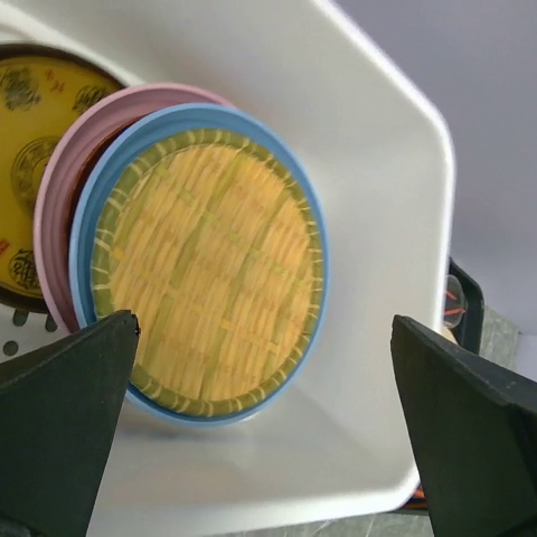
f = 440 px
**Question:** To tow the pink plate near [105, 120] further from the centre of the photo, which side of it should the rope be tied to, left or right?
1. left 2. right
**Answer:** 1.

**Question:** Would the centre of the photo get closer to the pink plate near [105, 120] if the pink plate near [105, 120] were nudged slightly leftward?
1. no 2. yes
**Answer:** 1.

